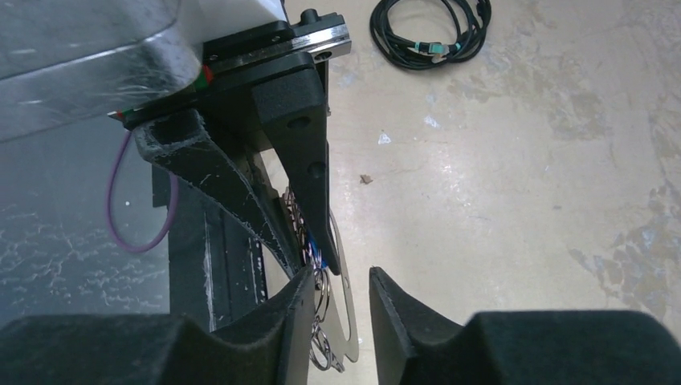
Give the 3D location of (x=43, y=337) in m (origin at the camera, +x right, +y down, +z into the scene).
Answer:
(-0.028, 0.013, 0.032)

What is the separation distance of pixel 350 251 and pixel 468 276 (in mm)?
142

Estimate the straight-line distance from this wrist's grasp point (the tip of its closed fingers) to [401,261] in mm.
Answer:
282

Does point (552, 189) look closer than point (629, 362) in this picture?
No

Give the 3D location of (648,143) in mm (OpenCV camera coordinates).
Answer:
(400, -71, 457)

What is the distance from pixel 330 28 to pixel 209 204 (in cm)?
37.7

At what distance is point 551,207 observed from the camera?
43.3 cm

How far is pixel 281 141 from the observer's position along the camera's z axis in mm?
119

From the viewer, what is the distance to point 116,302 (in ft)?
1.326

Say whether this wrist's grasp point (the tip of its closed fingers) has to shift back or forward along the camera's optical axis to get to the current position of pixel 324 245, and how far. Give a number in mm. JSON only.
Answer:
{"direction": "forward", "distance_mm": 24}

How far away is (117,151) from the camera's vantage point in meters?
0.469

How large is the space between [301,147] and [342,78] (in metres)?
0.407

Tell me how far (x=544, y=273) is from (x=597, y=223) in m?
0.097

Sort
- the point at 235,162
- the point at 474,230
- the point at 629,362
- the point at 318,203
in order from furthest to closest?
the point at 474,230 > the point at 318,203 > the point at 235,162 > the point at 629,362

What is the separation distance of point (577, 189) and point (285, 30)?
0.458 meters

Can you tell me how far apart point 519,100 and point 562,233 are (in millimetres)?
191

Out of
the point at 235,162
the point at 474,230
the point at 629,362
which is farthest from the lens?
the point at 474,230

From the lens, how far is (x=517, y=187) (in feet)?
1.453

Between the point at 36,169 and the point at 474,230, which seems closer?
the point at 474,230

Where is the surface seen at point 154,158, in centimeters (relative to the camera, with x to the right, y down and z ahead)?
(-5.8, -1.2, 10.5)

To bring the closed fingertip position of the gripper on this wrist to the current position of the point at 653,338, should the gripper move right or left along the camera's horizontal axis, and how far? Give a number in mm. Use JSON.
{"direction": "right", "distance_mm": 31}

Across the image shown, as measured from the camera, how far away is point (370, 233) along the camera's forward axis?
1.406 feet

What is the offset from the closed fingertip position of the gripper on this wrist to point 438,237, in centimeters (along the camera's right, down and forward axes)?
(11.4, 2.2, 27.7)

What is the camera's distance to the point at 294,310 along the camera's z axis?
84 mm

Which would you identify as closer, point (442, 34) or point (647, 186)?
point (647, 186)

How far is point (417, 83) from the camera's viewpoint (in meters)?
0.497

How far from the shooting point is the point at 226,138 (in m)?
0.123
